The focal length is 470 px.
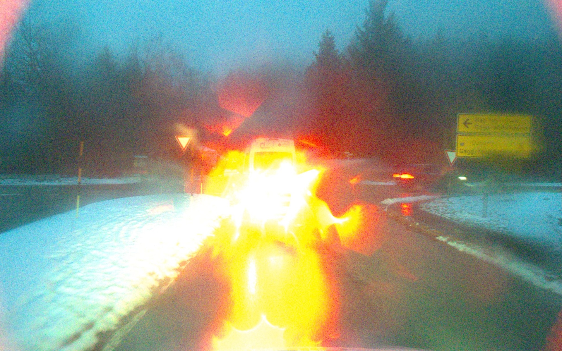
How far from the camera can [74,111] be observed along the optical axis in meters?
40.3

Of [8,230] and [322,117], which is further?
[322,117]

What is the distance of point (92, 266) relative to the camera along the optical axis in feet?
21.1

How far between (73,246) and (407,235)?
744 cm

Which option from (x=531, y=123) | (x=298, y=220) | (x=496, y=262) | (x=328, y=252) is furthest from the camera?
(x=531, y=123)

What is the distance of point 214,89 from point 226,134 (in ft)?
7.16

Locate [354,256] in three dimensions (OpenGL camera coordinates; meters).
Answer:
(1.26, -1.46, -8.60)

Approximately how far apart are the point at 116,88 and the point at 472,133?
37288 mm

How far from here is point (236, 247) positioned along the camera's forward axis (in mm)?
9419

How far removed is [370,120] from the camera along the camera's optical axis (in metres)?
57.8

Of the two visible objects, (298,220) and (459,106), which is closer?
(298,220)

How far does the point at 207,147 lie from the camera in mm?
23479

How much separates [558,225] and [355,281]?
40.2 ft

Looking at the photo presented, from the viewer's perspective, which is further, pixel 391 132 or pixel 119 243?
pixel 391 132

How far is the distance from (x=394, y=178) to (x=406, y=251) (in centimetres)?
2251

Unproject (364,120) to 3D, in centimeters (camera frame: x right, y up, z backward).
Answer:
(949, 600, -5695)

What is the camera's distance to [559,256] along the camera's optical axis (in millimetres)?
8807

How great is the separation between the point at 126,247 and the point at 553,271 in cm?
670

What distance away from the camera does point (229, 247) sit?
30.6ft

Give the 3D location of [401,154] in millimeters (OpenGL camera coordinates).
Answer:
(14039, 2052, -57403)

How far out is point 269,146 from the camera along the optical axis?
62.2 feet

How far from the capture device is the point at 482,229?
12.5m

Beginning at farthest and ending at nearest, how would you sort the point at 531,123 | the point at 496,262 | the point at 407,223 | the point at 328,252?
the point at 531,123 > the point at 407,223 > the point at 328,252 > the point at 496,262
